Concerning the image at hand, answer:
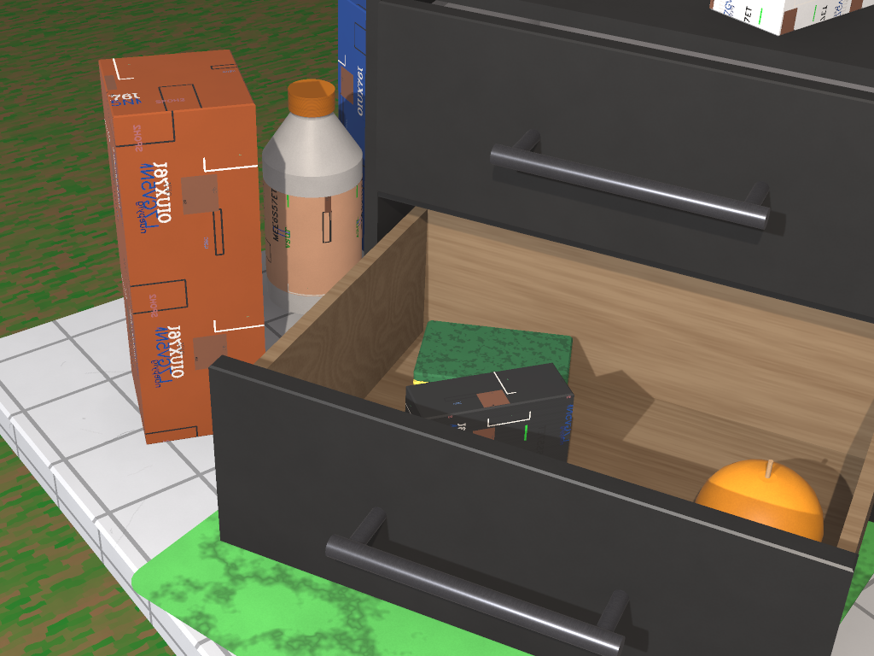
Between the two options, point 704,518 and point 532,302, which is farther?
point 532,302

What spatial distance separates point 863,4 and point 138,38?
270.0 cm

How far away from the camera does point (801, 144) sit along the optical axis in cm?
66.3

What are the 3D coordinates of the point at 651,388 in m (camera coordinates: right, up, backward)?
(0.131, -0.037, -0.836)

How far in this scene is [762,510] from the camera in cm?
67.0

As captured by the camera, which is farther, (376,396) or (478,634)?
(376,396)

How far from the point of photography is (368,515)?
652 millimetres

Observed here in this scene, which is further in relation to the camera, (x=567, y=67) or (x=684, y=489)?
(x=684, y=489)

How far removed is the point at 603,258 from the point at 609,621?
10.51 inches

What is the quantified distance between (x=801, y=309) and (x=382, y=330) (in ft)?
0.80

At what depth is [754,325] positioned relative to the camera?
2.570 feet

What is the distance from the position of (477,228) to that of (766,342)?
0.606ft

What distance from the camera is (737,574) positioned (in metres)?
0.58

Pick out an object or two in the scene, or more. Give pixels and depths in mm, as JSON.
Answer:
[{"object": "bottle", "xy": [311, 199], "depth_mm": 875}]

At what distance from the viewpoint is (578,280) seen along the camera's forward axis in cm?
82.0

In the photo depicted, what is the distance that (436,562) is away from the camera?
65.8 centimetres

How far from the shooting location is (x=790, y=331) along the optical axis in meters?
0.78

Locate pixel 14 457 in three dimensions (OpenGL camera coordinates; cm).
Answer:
(-59.2, -18.1, -191.4)
